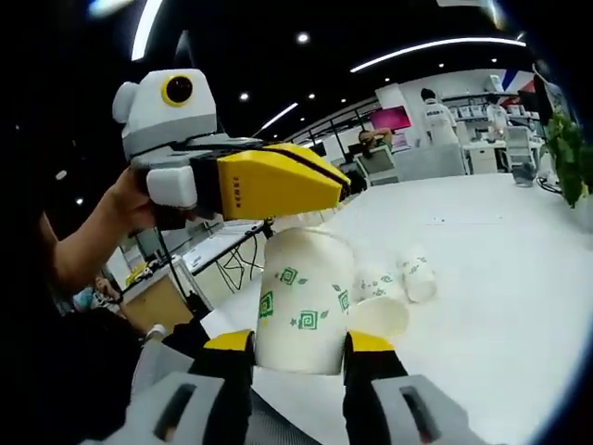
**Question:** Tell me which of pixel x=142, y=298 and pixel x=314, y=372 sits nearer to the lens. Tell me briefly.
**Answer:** Should be pixel x=314, y=372.

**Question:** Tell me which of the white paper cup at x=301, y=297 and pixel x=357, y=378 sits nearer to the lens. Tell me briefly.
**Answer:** Should be pixel x=357, y=378.

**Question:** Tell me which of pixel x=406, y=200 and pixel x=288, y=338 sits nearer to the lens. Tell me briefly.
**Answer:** Should be pixel x=288, y=338.

